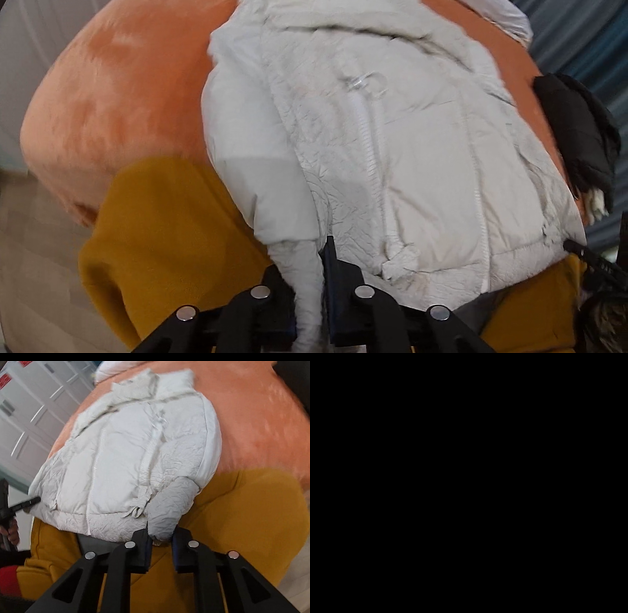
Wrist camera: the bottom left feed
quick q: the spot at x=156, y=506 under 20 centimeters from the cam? Yes
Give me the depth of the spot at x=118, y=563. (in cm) 6.3 centimeters, roughly.
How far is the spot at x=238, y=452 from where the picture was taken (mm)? I'd estimate 185 millimeters.
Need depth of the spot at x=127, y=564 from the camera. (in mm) 66 millimeters.
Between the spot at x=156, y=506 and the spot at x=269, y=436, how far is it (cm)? About 25.2 centimeters apart.
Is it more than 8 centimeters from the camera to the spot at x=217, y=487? Yes
